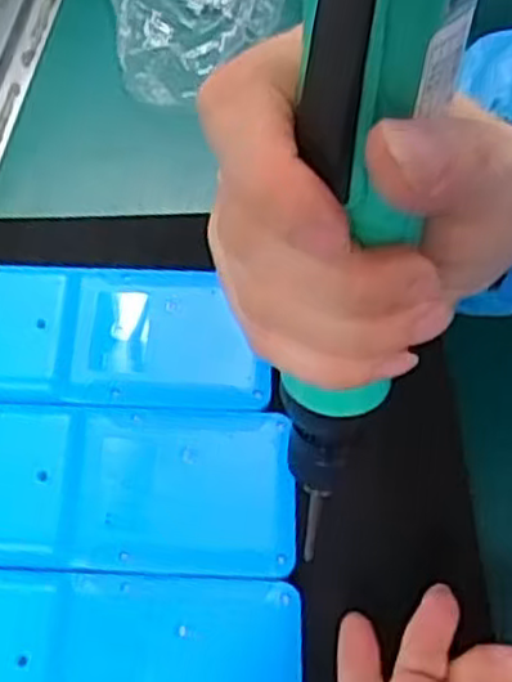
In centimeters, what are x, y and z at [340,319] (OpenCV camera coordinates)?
(1.8, -0.5, 20.0)

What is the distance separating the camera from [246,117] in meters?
0.17

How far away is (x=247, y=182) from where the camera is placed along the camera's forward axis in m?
0.18

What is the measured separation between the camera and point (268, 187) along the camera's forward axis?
0.17 metres

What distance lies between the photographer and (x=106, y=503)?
0.36 metres

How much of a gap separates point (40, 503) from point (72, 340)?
0.07m

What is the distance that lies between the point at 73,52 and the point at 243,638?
339mm

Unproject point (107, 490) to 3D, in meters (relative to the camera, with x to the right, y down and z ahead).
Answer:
(-0.062, 0.062, 0.368)

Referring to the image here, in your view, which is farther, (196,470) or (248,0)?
(248,0)

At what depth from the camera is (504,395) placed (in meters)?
0.39

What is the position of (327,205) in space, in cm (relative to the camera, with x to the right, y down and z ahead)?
(1.4, -2.7, 17.5)

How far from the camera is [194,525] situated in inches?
14.36

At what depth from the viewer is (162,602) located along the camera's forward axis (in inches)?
13.70

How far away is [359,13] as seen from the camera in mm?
160

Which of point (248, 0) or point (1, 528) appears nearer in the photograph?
point (1, 528)

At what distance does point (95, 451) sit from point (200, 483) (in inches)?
1.81

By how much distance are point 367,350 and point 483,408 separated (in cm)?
19.6

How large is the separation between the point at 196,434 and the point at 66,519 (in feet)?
0.21

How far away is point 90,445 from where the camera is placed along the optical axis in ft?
1.23

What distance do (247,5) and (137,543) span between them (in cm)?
33.6
